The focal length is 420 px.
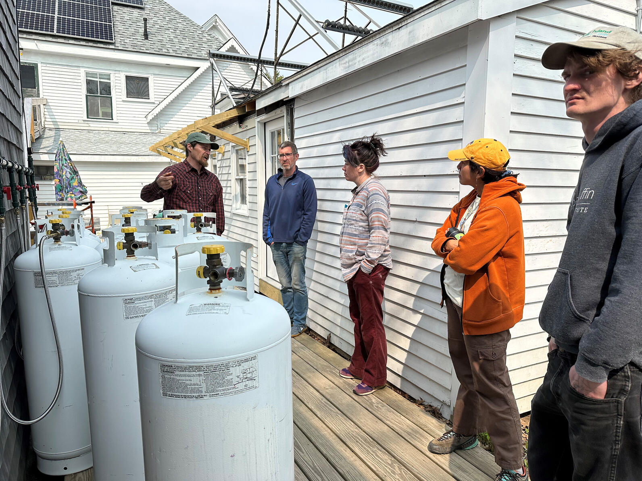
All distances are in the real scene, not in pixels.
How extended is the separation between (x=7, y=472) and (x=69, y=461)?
1.89 feet

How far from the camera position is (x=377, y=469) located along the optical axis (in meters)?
2.64

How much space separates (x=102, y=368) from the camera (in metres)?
2.17

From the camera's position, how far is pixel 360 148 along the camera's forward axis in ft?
11.5

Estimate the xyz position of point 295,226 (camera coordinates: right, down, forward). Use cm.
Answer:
(-29, -16, 482)

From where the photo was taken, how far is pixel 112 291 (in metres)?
2.10

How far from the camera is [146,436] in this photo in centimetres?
152

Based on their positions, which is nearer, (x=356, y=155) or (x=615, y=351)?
(x=615, y=351)

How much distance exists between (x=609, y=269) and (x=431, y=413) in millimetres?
2287

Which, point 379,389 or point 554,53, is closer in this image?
point 554,53

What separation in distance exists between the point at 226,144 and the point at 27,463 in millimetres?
6753

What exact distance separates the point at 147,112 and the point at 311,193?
13.3 m

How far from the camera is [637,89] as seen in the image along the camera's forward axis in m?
1.46

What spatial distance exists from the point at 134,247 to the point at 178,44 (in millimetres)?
16548

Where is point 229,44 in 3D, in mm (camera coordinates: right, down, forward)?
(-3914, -8389, 17812)

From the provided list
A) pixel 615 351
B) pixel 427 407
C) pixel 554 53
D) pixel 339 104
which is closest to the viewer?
pixel 615 351

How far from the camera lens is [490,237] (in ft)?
7.36

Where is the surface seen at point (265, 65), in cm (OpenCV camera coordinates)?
(-120, -380, 904)

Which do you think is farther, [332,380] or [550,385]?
[332,380]

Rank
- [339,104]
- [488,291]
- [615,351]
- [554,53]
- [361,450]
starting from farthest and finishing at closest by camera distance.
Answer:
1. [339,104]
2. [361,450]
3. [488,291]
4. [554,53]
5. [615,351]

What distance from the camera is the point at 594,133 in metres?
1.57

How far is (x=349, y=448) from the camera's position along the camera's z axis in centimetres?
287

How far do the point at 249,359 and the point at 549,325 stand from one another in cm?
111
